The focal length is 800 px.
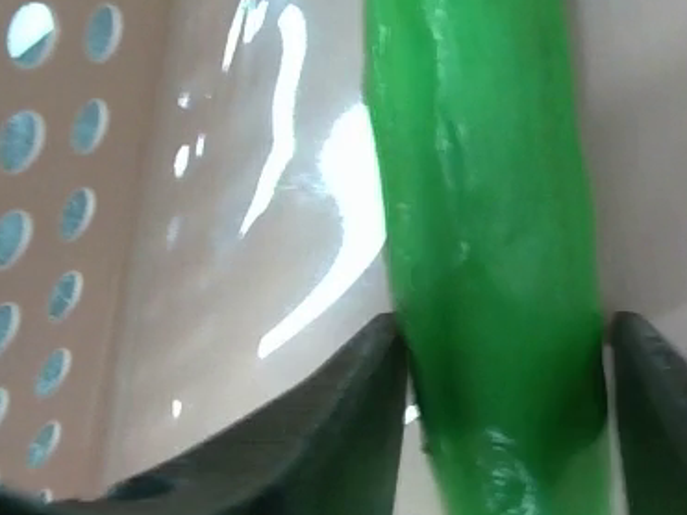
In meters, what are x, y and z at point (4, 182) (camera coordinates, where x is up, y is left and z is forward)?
(0.010, 0.045, 0.122)

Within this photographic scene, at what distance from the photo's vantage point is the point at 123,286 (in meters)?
0.166

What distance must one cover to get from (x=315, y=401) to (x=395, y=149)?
4.1 cm

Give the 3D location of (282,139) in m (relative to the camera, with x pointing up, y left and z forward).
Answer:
(0.022, 0.010, 0.151)

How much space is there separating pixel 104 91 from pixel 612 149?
3.33 inches

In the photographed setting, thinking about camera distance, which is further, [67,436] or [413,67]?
[67,436]

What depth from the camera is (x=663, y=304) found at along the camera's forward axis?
0.462 ft

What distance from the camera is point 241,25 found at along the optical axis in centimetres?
14.7

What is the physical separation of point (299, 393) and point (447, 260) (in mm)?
31

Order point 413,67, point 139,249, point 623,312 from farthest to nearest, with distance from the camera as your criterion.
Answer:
point 139,249
point 623,312
point 413,67

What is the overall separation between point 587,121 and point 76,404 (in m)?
0.108

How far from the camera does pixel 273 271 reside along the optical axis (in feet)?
0.523

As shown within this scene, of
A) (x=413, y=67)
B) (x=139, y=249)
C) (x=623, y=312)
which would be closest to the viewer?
(x=413, y=67)

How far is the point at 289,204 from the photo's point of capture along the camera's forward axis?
0.507 ft

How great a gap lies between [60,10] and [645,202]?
0.097 meters

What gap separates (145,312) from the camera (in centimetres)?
16.9

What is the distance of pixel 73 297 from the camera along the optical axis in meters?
0.150

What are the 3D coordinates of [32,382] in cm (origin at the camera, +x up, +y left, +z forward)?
(-2.0, 5.0, 14.6)

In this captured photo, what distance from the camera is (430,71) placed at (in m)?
0.115

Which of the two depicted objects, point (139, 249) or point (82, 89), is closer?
point (82, 89)

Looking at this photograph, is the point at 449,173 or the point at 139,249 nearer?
the point at 449,173

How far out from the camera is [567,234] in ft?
0.398

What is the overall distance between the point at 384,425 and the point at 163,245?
0.062 metres
